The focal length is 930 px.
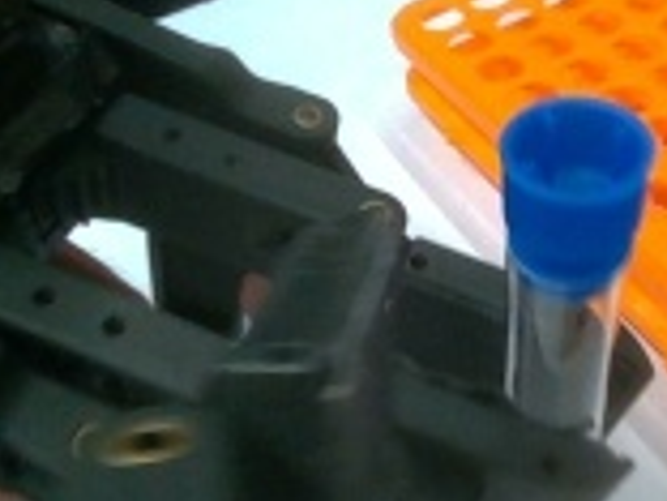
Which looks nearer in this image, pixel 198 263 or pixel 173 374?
pixel 173 374

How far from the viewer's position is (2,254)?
5.18 inches

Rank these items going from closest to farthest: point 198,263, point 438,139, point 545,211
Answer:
point 545,211, point 198,263, point 438,139

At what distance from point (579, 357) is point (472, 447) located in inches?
1.42

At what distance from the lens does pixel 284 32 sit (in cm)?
47.7

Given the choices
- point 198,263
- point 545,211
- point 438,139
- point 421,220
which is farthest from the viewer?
point 438,139

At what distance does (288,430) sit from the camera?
7.3cm

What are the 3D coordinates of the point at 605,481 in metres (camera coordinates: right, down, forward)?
(0.037, 0.031, 0.121)

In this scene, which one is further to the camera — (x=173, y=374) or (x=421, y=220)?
(x=421, y=220)

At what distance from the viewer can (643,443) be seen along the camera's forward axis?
0.876 ft

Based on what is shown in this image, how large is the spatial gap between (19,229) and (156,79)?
0.04m

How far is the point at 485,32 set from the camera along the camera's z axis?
35.4cm

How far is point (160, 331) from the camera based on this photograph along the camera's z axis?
12.5 centimetres

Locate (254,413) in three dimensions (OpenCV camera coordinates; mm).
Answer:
(-6, 13, 74)

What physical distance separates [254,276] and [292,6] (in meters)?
0.35

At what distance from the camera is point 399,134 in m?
0.40

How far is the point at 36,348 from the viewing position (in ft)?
0.41

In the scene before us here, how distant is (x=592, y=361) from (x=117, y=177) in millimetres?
92

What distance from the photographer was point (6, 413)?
4.72 inches

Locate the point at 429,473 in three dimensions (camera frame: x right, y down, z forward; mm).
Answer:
(14, 30, 128)

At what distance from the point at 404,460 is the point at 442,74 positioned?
23.7 cm

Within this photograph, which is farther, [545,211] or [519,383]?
[519,383]

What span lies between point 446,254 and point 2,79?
0.07 m
